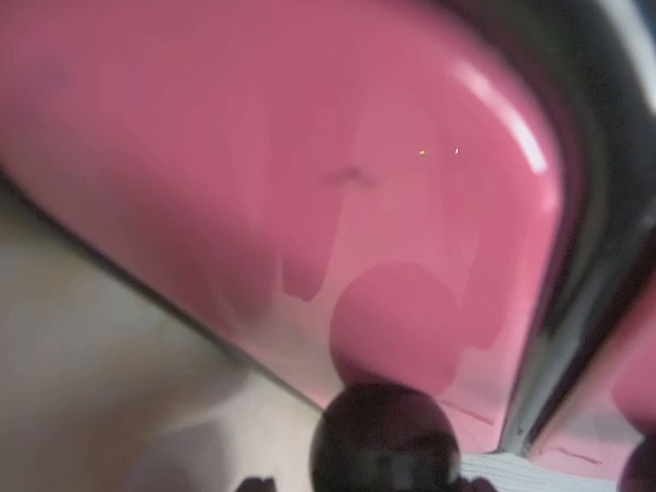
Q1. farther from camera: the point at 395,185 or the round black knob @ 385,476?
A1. the round black knob @ 385,476

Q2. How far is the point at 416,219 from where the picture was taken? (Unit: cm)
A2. 5.5 cm

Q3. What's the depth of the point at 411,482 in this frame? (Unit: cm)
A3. 8.1 cm

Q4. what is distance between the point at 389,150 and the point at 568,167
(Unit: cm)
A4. 1.9 cm

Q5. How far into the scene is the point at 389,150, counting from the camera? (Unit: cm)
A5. 4.9 cm

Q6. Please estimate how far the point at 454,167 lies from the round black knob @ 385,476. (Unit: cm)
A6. 5.6 cm

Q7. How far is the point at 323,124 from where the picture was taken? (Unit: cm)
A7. 4.8 cm

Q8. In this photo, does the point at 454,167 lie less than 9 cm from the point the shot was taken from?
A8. yes

